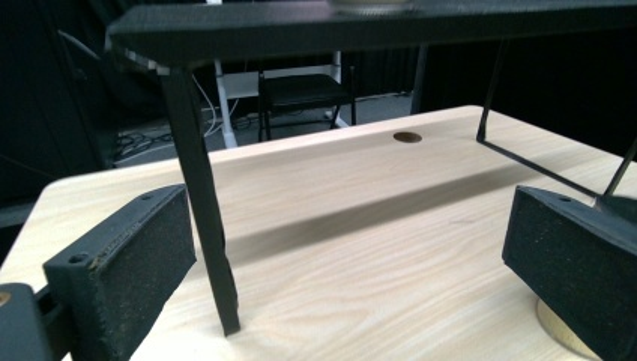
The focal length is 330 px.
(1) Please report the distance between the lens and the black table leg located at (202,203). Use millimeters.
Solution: 187 millimetres.
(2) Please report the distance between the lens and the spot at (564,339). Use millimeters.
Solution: 239 millimetres.
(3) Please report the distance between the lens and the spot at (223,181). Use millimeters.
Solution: 450 millimetres.
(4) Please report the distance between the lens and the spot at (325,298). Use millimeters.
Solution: 282 millimetres.
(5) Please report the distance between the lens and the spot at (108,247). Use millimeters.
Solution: 61 millimetres.
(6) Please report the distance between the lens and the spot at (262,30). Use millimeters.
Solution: 155 millimetres.
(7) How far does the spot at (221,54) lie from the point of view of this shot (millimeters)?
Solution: 152 millimetres.
